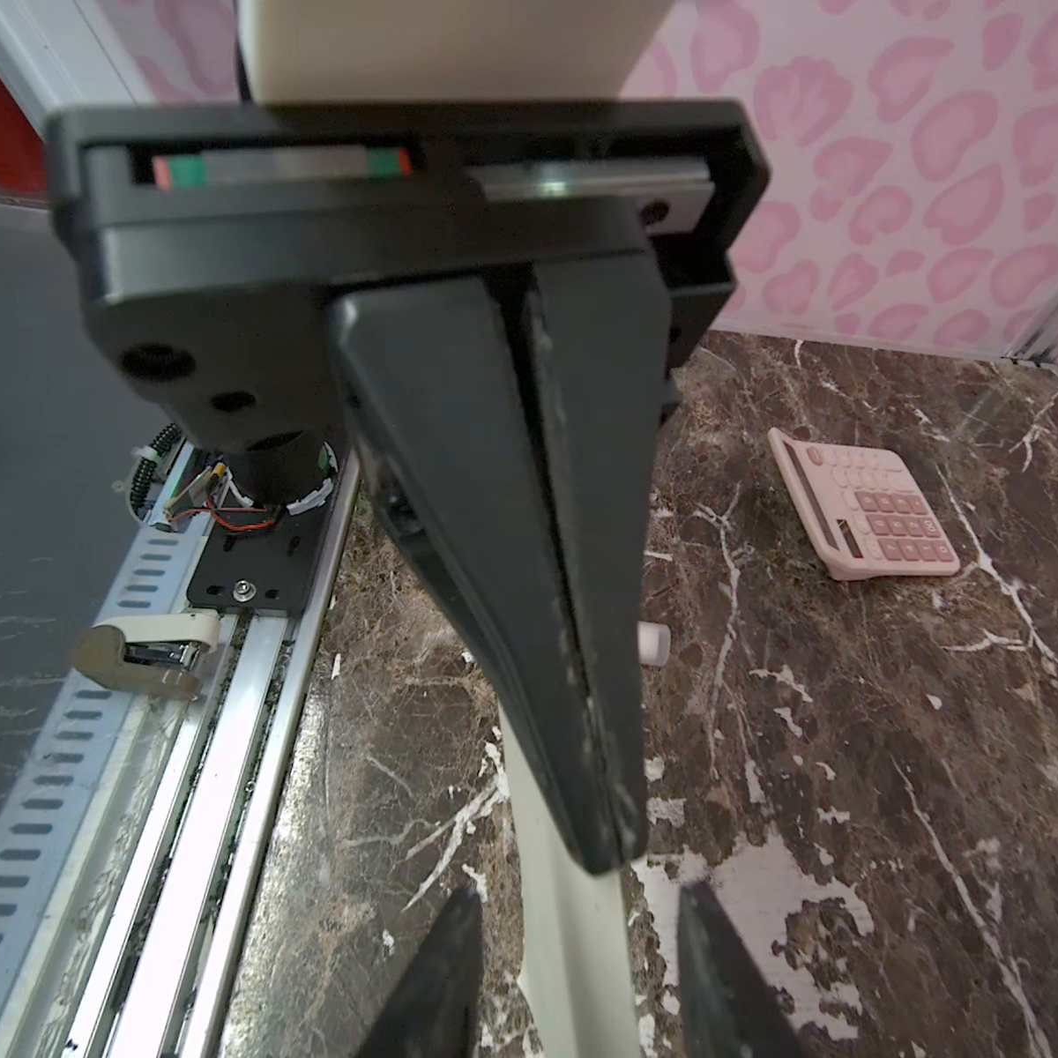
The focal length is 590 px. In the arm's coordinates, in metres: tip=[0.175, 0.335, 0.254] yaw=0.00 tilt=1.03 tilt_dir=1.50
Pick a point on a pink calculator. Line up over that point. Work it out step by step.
Pink calculator: at (874, 531)
Where the gripper would land: (571, 869)
Offset right in the picture: about 0.265 m
Offset up in the picture: about 0.233 m
Picture right, in the arm's axes = (cos(yaw), sin(yaw)) = (cos(0.00), sin(0.00)) = (1.000, 0.000)
Picture up, in the arm's axes = (-sin(yaw), cos(yaw)) = (0.000, 1.000)
Move = offset right * picture right + offset up * picture up = 0.265 * (1.000, 0.000) + 0.233 * (0.000, 1.000) = (0.265, 0.233) m
New position = tip + move = (0.175, 0.335) + (0.265, 0.233) = (0.440, 0.568) m
Length of the move = sqrt(0.265^2 + 0.233^2) = 0.353 m
Lined up to begin with (within 0.02 m)? 0.353 >= 0.02, so no
